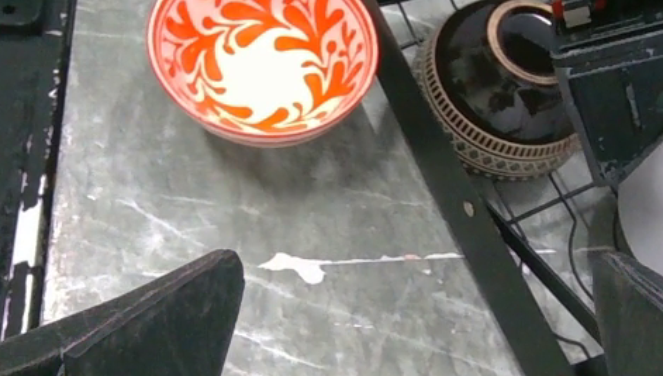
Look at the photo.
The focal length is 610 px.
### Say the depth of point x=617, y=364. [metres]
0.121 m

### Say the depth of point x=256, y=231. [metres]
0.346 m

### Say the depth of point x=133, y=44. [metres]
0.384 m

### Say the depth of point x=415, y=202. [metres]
0.361 m

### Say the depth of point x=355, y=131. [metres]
0.375 m

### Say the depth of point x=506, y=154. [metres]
0.329 m

